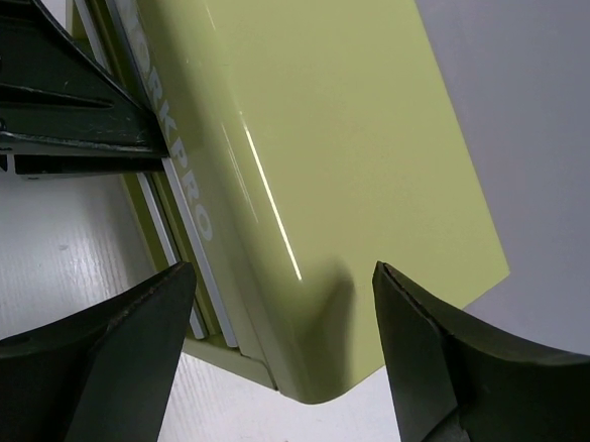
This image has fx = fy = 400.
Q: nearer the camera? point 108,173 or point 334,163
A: Point 334,163.
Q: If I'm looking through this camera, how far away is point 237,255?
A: 0.16 meters.
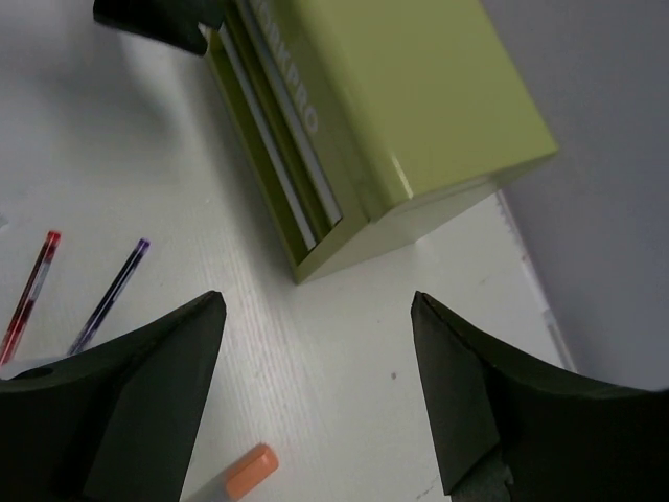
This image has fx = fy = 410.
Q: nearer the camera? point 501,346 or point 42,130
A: Point 501,346.
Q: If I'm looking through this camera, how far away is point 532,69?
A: 0.47 meters.
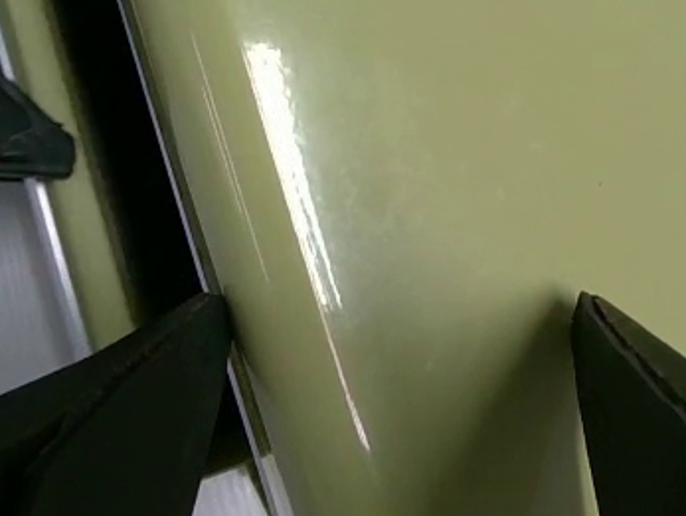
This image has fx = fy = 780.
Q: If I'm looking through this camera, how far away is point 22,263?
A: 0.32 meters.
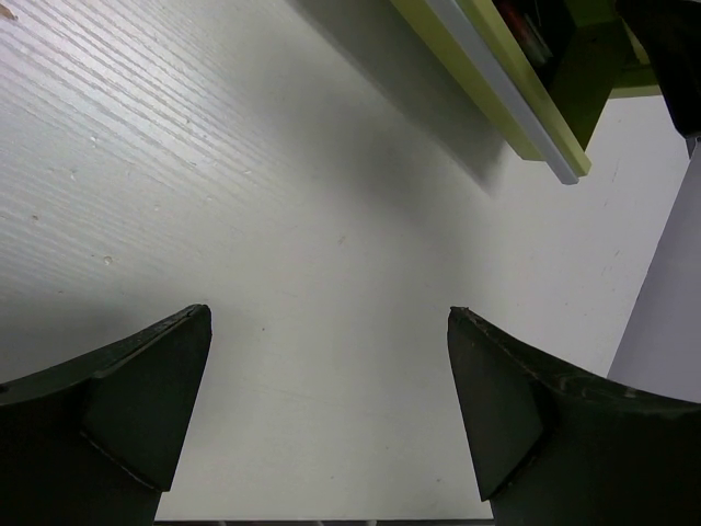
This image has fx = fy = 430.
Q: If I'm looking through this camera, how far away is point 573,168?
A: 0.32 meters.
